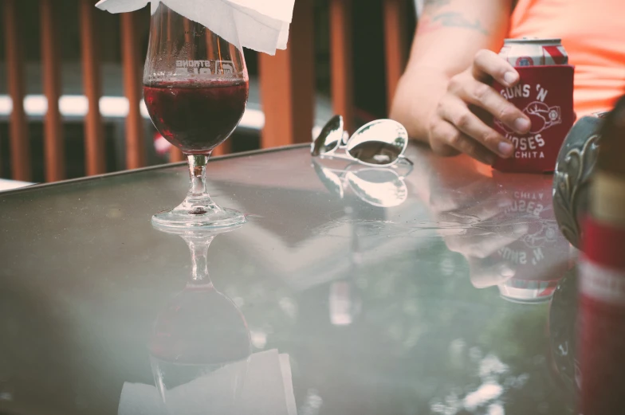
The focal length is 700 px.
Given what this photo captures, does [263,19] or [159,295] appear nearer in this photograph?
[159,295]

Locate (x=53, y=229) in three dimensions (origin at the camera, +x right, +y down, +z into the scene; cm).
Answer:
(-30, 2, 81)

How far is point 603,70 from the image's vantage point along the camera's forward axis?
5.23 ft

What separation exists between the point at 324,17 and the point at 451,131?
224cm

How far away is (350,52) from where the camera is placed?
2.45 m

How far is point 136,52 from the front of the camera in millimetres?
2729

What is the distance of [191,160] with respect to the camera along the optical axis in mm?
899

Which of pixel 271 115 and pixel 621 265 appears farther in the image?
pixel 271 115

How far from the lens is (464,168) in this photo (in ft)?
3.97

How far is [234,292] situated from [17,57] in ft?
9.43

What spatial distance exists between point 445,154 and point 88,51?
1946 mm

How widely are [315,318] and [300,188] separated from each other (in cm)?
55

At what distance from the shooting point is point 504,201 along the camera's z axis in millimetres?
918

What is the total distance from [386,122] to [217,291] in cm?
78

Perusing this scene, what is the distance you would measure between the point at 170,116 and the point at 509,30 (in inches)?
49.6

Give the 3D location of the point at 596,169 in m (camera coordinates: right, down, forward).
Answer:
(0.13, -0.02, 0.33)

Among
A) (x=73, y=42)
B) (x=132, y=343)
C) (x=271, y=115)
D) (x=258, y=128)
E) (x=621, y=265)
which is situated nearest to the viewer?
(x=621, y=265)

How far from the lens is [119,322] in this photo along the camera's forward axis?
51 cm

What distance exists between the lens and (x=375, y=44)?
3.04 m

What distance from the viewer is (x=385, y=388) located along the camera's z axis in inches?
15.3

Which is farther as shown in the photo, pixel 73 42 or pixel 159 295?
pixel 73 42

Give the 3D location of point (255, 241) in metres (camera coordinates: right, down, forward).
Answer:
(-0.06, 0.04, 0.74)

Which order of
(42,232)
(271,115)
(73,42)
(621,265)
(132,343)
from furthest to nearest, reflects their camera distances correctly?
(73,42) → (271,115) → (42,232) → (132,343) → (621,265)
